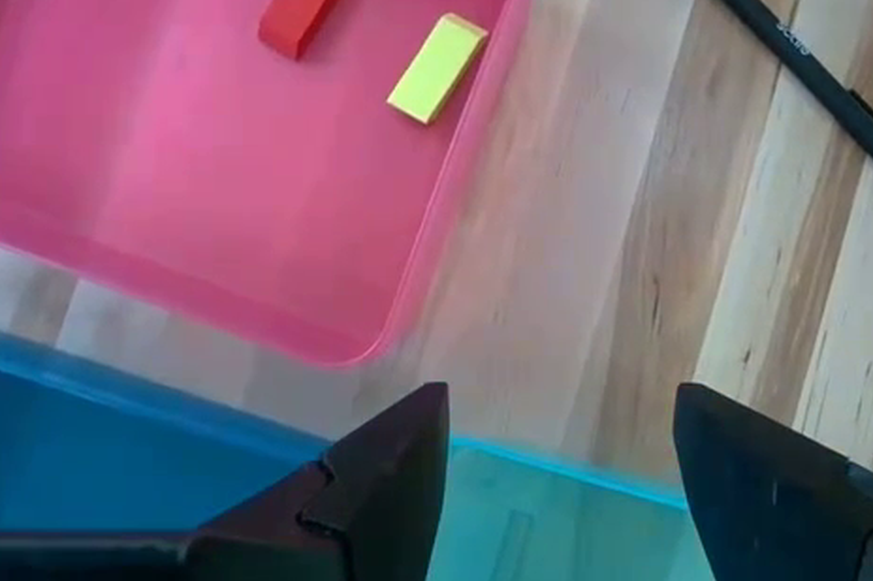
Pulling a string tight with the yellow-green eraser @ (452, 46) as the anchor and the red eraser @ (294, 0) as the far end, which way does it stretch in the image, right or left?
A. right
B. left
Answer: B
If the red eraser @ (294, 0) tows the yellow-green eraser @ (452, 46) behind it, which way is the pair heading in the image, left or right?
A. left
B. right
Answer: A
